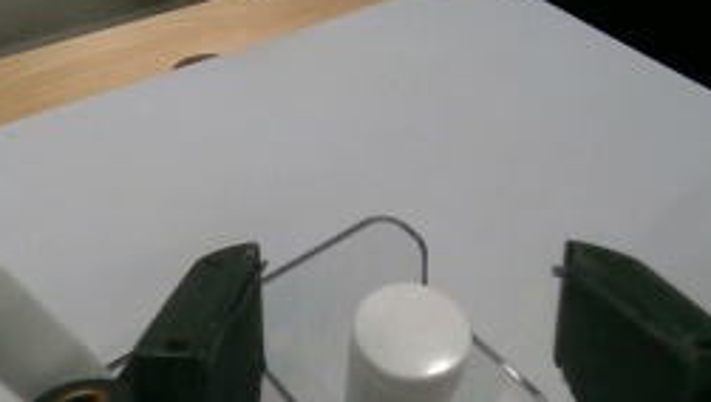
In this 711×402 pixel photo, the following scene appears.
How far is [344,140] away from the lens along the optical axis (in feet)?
1.115

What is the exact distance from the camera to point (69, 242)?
26.2 centimetres

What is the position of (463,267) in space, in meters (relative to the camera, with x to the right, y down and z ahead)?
(0.049, 0.031, 0.281)

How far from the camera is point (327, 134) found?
341 millimetres

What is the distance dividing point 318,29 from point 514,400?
1.097 feet

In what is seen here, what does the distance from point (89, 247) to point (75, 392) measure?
0.689 ft

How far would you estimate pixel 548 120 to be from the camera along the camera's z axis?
1.237 ft

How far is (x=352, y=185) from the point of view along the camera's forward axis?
31.4 cm

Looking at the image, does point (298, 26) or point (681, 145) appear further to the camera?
point (298, 26)

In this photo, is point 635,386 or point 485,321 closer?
point 635,386

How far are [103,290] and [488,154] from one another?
212 millimetres

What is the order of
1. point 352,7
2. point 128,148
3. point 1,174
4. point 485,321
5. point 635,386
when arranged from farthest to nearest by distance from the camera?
1. point 352,7
2. point 128,148
3. point 1,174
4. point 485,321
5. point 635,386

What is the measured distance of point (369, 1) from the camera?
50.4cm

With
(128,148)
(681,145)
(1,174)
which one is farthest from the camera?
(681,145)

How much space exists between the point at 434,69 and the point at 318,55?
7.5 cm

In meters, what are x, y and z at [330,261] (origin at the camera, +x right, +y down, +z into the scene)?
(-0.006, 0.015, 0.147)

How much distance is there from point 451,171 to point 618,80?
16.9cm

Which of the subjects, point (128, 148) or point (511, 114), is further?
point (511, 114)

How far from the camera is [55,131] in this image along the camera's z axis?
313 mm

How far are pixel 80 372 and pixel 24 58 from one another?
1.178 ft

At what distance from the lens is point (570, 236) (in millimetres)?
305

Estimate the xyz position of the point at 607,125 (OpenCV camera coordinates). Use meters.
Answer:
(0.154, -0.045, 0.381)

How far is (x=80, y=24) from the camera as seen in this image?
151.8 cm
